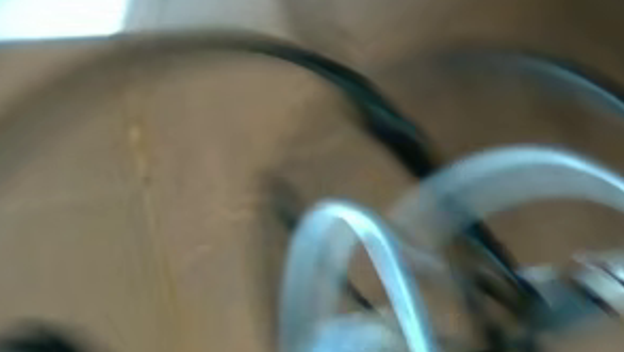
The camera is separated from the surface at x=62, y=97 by 39.9 inches.
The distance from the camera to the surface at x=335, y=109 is 15.9 inches.
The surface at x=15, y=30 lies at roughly 38.7 inches from the camera.
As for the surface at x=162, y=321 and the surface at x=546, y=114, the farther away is the surface at x=162, y=321.
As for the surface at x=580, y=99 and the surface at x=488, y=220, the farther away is the surface at x=488, y=220.
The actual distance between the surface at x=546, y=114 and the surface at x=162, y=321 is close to 32.5 inches.
